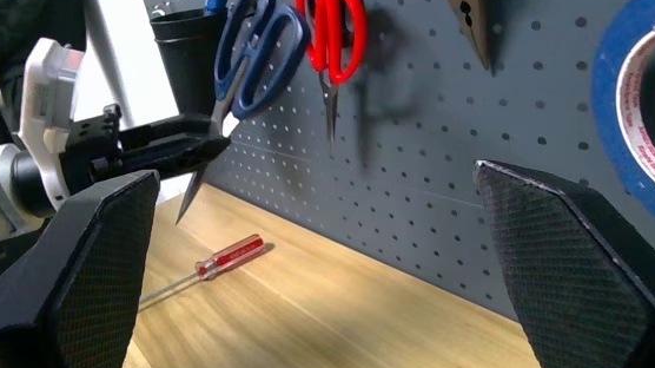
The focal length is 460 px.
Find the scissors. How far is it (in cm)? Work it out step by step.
Location: (323, 0)
Endpoints: (311, 61), (364, 48)
Apparent size = √((364 − 311)² + (61 − 48)²) = 55 px
Actual size ≈ 4.6 cm
Depth = focal length × actual size ÷ apparent size = 460 × 4.6 ÷ 55 = 38.5 cm
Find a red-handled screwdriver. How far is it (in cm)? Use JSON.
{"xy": [244, 250], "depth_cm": 57.2}
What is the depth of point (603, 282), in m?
0.065
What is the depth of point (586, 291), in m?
0.069
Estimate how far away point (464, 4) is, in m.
0.287
